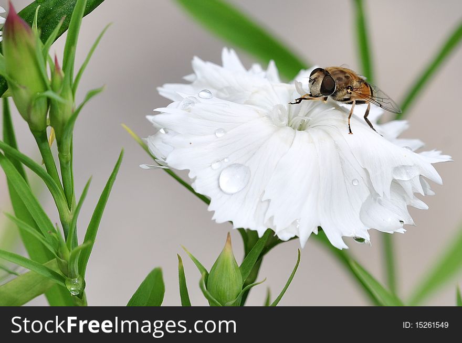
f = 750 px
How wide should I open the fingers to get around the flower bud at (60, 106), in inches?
0.1 inches
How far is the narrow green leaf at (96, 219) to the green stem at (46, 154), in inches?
0.4 inches
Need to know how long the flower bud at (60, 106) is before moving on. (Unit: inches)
0.4 inches
